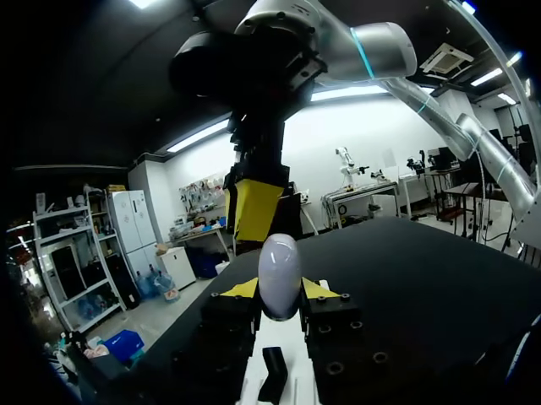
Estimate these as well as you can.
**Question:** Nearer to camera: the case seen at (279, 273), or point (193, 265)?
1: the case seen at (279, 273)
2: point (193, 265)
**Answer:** 1

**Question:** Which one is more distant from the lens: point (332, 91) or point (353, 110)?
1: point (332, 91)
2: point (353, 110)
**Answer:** 2

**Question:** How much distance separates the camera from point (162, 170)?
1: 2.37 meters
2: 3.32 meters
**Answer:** 2

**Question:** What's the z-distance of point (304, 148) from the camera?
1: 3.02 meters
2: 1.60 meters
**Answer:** 1

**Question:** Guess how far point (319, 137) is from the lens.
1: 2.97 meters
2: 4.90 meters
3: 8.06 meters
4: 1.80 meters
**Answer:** 1

